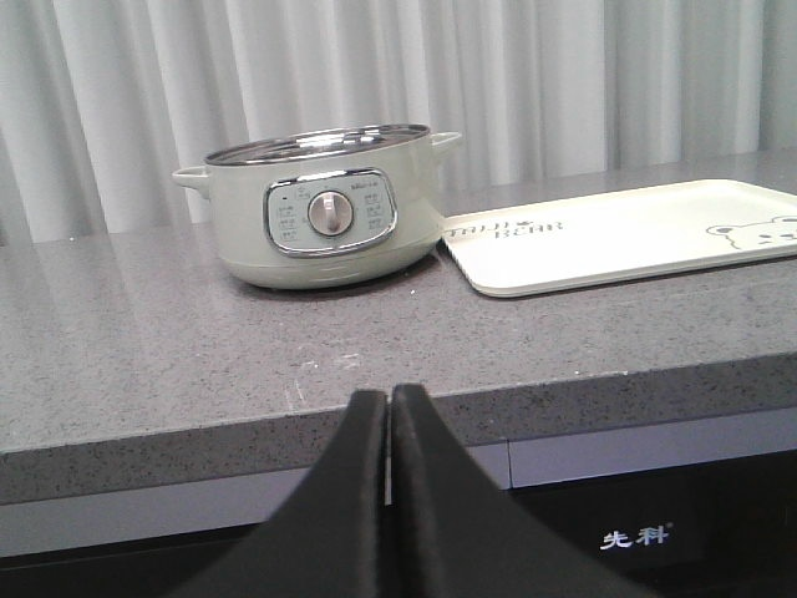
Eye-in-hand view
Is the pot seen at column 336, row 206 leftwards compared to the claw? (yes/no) yes
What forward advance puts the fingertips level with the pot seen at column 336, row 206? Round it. 42 cm
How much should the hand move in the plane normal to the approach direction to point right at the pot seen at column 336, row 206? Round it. left: 3 cm and down: 7 cm
